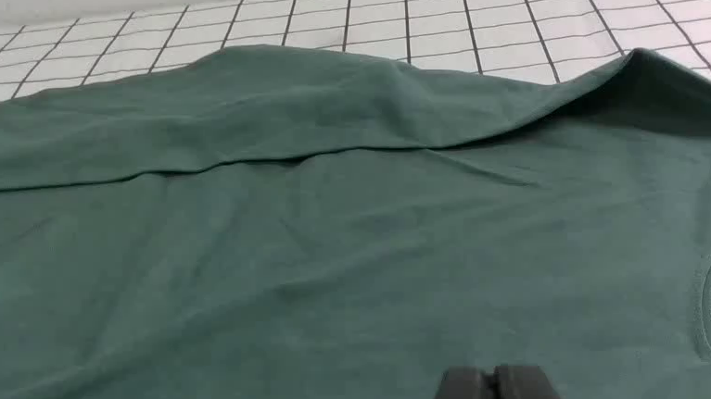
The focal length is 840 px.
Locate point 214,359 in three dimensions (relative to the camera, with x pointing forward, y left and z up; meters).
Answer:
(0.361, 0.058, -0.067)

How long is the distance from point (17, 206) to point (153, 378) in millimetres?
189

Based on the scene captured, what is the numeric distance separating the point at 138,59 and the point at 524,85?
314mm

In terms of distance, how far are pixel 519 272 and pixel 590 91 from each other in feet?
0.450

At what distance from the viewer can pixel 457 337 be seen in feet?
1.133

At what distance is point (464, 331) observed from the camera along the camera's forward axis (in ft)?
1.141

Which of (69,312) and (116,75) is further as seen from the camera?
(116,75)

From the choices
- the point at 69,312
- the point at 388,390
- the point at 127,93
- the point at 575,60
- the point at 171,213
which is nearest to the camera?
the point at 388,390

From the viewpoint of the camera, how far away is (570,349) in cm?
32.7

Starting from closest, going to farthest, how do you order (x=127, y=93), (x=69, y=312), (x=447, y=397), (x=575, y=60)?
(x=447, y=397) → (x=69, y=312) → (x=575, y=60) → (x=127, y=93)

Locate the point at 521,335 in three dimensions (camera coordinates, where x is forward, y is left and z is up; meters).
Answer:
(0.340, -0.068, -0.056)

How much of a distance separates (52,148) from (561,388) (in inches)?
14.32

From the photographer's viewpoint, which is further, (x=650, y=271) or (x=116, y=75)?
(x=116, y=75)

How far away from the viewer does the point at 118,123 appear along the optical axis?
552mm

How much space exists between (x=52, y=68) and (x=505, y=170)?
399mm

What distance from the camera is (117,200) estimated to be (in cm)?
48.3

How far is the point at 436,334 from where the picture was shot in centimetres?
34.9

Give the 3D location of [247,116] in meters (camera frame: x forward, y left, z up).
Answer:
(0.521, 0.064, 0.050)

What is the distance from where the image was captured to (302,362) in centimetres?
35.0

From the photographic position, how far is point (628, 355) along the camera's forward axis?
31.8 centimetres

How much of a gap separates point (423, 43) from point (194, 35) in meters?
0.197

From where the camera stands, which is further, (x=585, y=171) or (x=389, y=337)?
(x=585, y=171)

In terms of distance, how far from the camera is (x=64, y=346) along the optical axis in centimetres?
38.6
